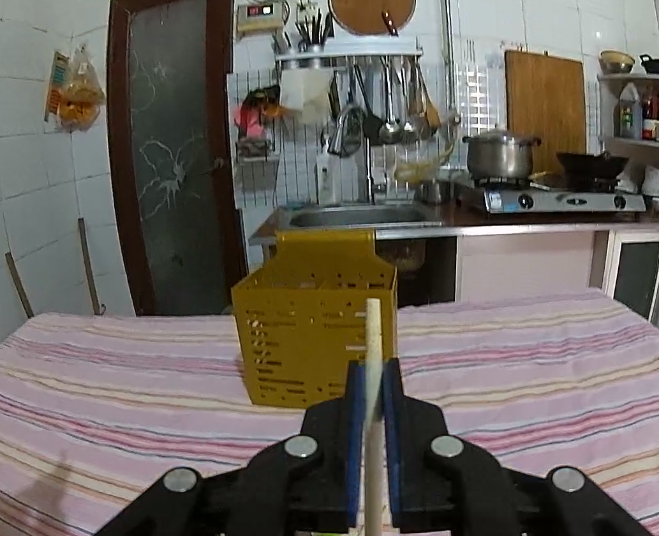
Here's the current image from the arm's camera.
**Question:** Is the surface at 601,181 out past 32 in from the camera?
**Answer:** yes

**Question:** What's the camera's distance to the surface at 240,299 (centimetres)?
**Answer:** 36.6 cm or so.

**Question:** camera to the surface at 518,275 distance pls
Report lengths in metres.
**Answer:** Around 1.209 m.

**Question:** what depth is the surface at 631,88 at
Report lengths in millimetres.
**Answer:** It's roughly 1302 mm from the lens.

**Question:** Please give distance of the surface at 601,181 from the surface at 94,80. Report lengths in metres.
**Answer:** ~2.263 m

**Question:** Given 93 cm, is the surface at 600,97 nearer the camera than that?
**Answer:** no

